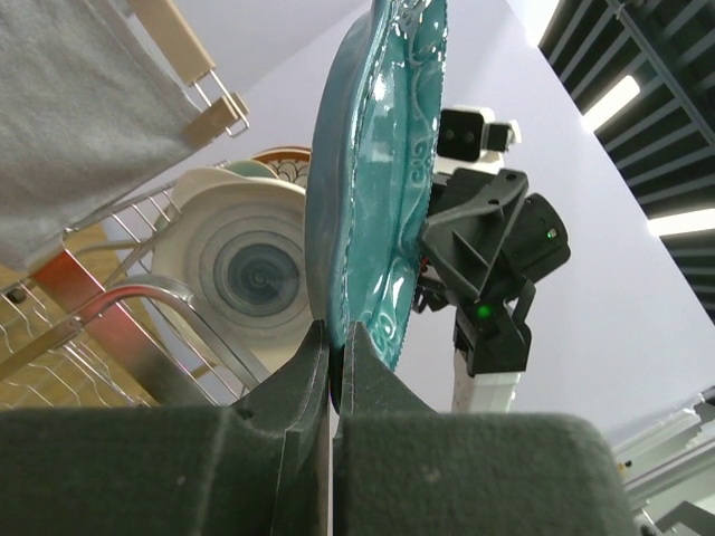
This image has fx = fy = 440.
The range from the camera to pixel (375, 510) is 1.2 in.
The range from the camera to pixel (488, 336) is 16.4 in.
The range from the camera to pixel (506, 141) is 14.0 in.
